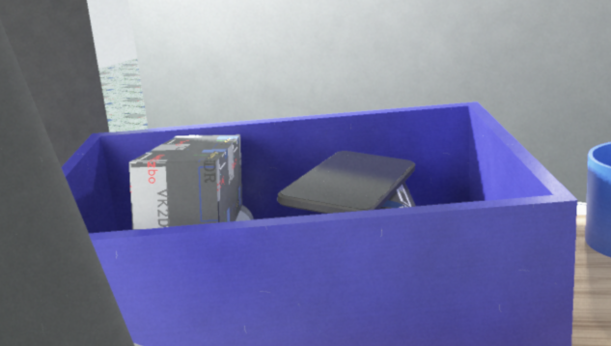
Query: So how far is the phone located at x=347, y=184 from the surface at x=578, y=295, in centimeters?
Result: 20.6 cm
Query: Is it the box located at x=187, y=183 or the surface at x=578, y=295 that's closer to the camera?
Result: the box located at x=187, y=183
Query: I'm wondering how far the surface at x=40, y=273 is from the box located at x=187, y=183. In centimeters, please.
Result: 27.6 cm
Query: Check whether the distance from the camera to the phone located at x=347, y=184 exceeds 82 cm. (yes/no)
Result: no
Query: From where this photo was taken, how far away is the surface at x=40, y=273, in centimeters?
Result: 23.0 cm
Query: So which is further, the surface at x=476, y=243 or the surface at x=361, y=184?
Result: the surface at x=361, y=184
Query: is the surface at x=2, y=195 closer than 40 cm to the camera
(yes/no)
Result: yes
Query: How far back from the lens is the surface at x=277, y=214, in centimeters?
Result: 73.1 cm
